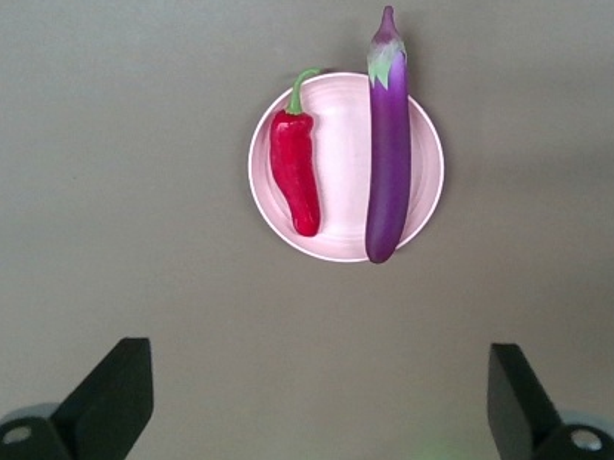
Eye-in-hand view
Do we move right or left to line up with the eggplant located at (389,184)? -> right
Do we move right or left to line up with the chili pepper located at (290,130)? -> left
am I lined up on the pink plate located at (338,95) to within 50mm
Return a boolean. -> false
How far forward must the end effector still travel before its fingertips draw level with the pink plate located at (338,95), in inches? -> 16.9in
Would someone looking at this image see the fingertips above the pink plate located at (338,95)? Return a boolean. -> false
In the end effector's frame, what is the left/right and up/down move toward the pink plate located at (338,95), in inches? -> left by 0.4in, then up by 3.6in
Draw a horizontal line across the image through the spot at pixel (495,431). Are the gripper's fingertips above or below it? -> above
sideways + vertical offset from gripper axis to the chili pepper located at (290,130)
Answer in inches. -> left by 2.1in, then up by 2.2in
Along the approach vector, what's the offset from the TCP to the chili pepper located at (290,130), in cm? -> 39.8cm
